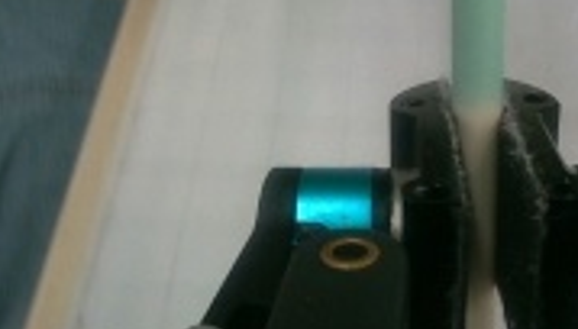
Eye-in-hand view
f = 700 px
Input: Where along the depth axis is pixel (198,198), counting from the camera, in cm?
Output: 22.6 centimeters.
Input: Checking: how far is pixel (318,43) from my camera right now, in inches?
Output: 10.0 inches.
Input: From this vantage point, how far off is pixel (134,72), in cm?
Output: 25.5 centimeters.
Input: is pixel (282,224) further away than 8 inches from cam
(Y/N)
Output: N.
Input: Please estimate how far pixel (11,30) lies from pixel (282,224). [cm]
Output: 29.0 centimeters.
